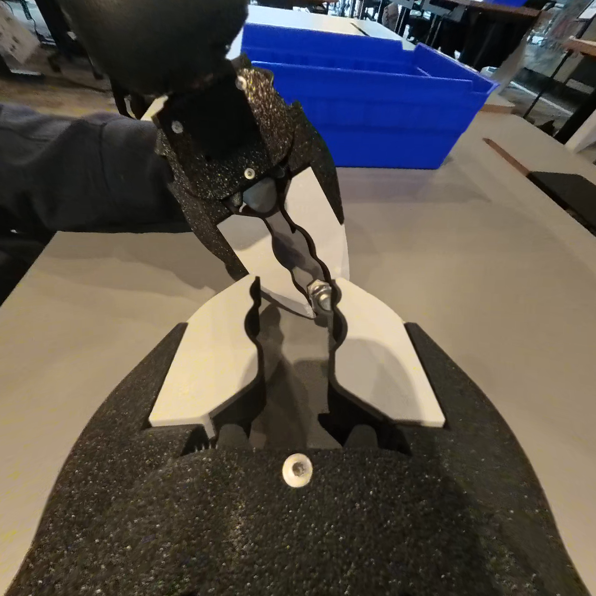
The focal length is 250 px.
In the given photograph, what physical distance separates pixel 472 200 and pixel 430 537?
1.275 ft

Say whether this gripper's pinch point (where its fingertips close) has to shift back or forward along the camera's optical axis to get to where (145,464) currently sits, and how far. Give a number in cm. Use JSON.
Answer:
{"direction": "back", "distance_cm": 9.0}

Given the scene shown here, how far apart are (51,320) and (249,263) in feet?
0.472

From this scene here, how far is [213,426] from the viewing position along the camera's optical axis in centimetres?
6.2

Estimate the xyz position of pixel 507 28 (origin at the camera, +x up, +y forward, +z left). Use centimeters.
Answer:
(239.5, 221.8, -185.8)

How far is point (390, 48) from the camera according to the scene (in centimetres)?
39.3

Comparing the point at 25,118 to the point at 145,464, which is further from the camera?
the point at 25,118

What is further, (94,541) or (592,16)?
(592,16)

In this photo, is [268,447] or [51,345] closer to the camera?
[268,447]

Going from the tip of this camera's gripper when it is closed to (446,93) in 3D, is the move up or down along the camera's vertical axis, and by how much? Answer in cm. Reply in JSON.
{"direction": "up", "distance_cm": 21.6}

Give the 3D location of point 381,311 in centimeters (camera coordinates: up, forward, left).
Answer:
(-0.5, 9.8, -3.3)

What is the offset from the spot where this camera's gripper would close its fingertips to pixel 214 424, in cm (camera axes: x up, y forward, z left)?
(-4.2, -8.1, 2.1)

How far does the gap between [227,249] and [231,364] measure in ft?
0.327

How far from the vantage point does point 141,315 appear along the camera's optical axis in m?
0.181

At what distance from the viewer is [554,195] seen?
36.2 cm

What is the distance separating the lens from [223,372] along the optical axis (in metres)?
0.073

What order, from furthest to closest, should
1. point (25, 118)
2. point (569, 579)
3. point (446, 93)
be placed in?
point (446, 93) > point (25, 118) > point (569, 579)

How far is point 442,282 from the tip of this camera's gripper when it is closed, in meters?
0.162

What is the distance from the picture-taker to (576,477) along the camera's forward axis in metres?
0.146

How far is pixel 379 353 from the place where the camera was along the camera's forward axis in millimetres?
79

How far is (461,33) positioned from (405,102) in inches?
140.84

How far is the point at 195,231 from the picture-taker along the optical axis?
0.502 feet

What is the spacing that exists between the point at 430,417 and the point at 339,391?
0.023 meters

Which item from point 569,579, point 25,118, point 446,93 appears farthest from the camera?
point 446,93

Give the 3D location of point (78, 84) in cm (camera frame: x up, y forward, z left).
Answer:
(186.4, 218.5, 191.9)

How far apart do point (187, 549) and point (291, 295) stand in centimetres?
14.0

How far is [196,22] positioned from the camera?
6.2cm
